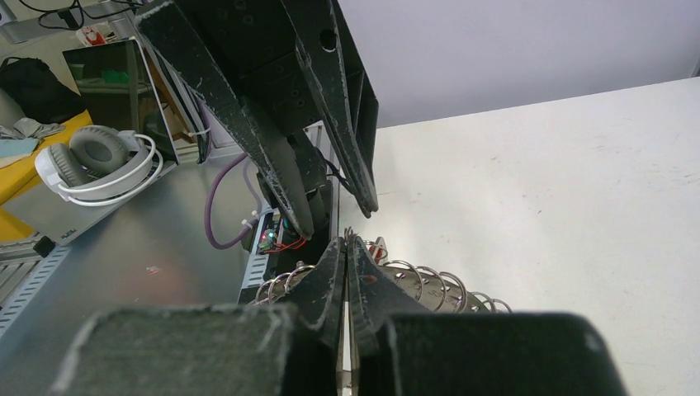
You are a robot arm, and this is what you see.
Tell me how far into the scene the point at column 537, row 275 sits, measured from the camera. Give it in centimeters. Return JSON.
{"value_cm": 39.7}

How far from the point at column 248, row 124 is the point at column 91, row 228? Give it in centimeters. Return JSON.
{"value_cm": 62.9}

What's farther from the viewpoint: the point at column 248, row 124 or the point at column 280, row 261? Return JSON.
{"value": "point at column 280, row 261"}

Estimate how far from the lens the point at column 640, row 289 is. Give it in centimeters. Return JSON.
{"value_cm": 36.4}

which of the point at column 98, row 266 and the point at column 175, row 114 does the camera see from farther away
Return JSON.
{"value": "point at column 175, row 114"}

From the camera's point of view, is the point at column 91, row 228 more than 100 centimetres away? Return JSON.
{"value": false}

